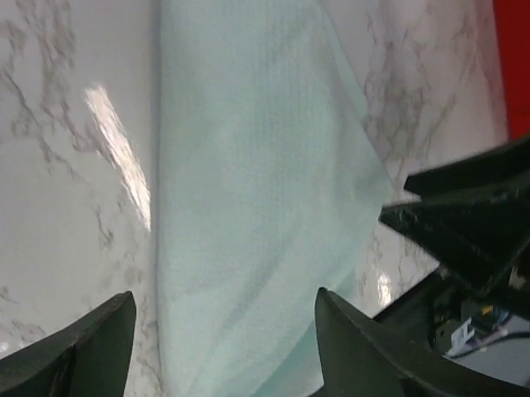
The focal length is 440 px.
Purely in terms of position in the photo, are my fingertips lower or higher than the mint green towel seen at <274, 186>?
lower

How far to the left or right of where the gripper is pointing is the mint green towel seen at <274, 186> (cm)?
3.3 cm to the right

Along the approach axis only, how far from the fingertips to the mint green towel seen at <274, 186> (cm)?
around 13.4 cm

